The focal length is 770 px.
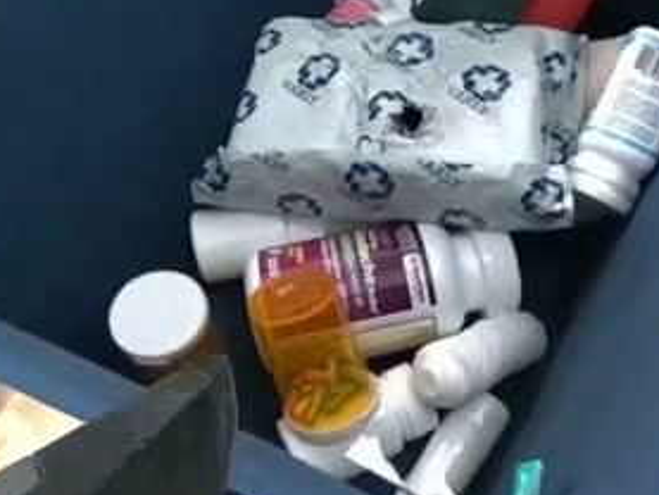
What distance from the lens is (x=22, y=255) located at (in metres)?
0.33

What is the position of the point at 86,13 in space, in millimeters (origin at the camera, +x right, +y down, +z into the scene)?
(-102, -100, 338)

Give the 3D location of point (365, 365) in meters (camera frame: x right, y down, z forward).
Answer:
(0.017, 0.055, 0.361)

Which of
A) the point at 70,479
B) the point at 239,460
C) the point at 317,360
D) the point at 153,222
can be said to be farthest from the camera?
the point at 153,222

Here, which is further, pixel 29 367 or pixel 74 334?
pixel 74 334

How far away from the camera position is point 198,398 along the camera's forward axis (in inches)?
3.59

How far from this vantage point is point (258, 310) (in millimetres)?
332

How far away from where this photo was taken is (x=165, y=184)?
1.327 feet

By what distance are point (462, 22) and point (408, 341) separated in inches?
6.79

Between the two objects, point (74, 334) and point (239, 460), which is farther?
point (74, 334)

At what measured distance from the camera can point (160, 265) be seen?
411 mm

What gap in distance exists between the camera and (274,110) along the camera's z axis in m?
0.39

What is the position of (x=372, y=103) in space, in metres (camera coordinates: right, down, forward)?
(0.022, -0.070, 0.377)

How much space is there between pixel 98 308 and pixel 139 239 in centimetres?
4.0

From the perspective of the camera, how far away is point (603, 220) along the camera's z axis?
39.3cm

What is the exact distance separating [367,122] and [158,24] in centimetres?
11.1

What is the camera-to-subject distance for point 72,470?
73 millimetres

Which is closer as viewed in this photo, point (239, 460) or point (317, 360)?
point (239, 460)

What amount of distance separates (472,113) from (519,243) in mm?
83

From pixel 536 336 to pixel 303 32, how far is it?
0.673 feet

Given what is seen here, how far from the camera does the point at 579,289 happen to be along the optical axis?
405mm

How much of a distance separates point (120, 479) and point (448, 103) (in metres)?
0.32

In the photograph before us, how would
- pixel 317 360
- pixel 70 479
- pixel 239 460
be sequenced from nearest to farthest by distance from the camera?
pixel 70 479 < pixel 239 460 < pixel 317 360
